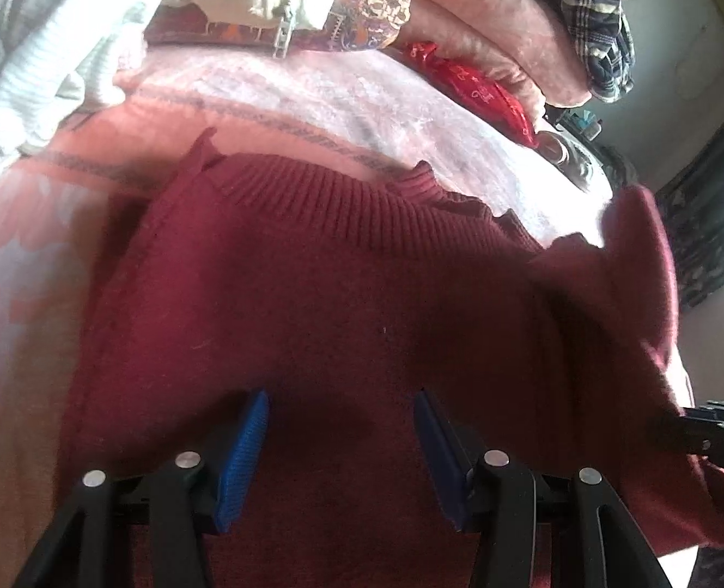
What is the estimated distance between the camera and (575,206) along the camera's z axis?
0.48 metres

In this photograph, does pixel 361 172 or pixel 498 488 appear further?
pixel 361 172

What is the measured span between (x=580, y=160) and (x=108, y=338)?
2.604 ft

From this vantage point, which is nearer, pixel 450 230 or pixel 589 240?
pixel 450 230

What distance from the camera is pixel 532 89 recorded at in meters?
0.55

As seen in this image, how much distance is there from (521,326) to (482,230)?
74 millimetres

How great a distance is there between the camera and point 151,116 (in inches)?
7.60

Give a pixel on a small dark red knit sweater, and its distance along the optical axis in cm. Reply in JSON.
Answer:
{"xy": [319, 296], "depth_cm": 14.3}

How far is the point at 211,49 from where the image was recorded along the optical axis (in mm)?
279

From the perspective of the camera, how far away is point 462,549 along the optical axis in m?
0.11

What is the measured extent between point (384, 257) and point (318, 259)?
35 millimetres

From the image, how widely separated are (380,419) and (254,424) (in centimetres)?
5.3

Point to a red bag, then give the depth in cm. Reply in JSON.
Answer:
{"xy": [477, 84], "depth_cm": 49.3}

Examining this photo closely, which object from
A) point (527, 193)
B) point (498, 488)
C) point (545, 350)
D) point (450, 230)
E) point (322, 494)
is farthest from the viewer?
point (527, 193)

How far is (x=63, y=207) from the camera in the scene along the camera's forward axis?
13.3 centimetres

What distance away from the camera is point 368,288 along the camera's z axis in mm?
155

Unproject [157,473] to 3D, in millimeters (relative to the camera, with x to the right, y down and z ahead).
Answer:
(-49, 43, 61)

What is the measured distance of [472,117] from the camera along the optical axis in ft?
1.56

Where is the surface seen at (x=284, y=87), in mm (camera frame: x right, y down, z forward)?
(-72, -204, 277)

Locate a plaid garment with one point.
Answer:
[591,19]
